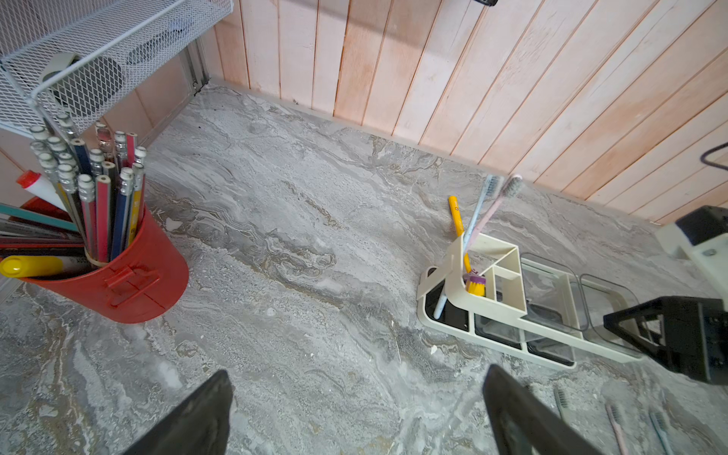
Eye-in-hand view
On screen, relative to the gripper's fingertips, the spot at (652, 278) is higher.
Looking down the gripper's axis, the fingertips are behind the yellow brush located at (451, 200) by 37.6 centimeters.
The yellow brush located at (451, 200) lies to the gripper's right.
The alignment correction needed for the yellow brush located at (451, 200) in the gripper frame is 17.1 centimeters to the right and 7.2 centimeters down.
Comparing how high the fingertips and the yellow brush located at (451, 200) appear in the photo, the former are lower.
